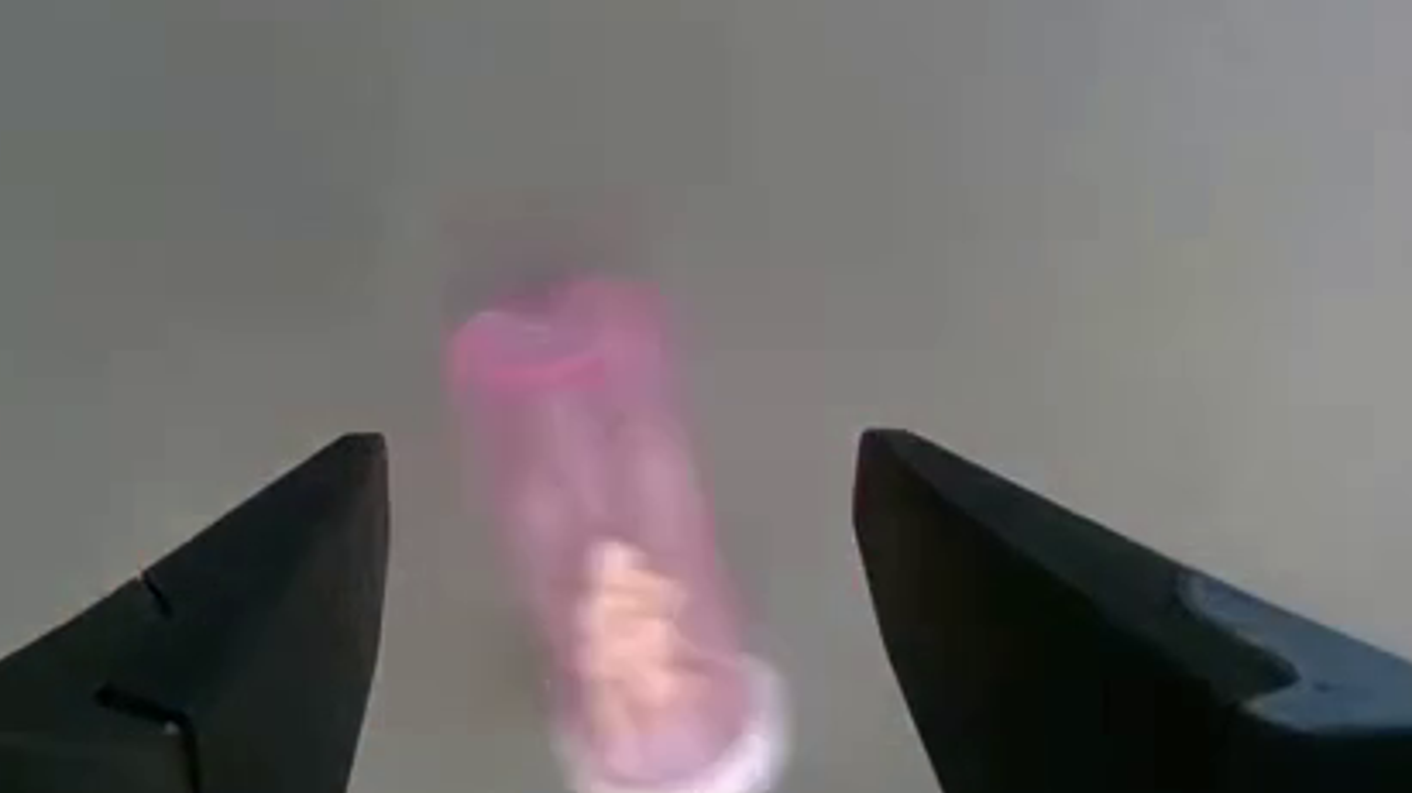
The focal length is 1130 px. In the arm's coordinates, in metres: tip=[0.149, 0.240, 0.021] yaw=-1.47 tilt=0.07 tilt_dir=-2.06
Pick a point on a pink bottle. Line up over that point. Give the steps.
Pink bottle: at (613, 547)
Going straight down, the gripper lands at: (624, 397)
Gap right in the image ≈ -0.001 m
Gap up in the image ≈ -0.017 m
Image right, in the arm's axes = (cos(yaw), sin(yaw)) = (cos(-1.47), sin(-1.47)) = (0.101, -0.995)
Image up, in the arm's axes = (-sin(yaw), cos(yaw)) = (0.995, 0.101)
Move = gap right × image right + gap up × image up = -0.001 × (0.101, -0.995) + (-0.017) × (0.995, 0.101) = (-0.017, -0.001) m
Goal = tip + move = (0.149, 0.240) + (-0.017, -0.001) = (0.132, 0.239) m
Distance to move = √((-0.017)² + (-0.001)²) = 0.017 m
Lined up already (within 0.02 m)? 0.017 < 0.02, so yes
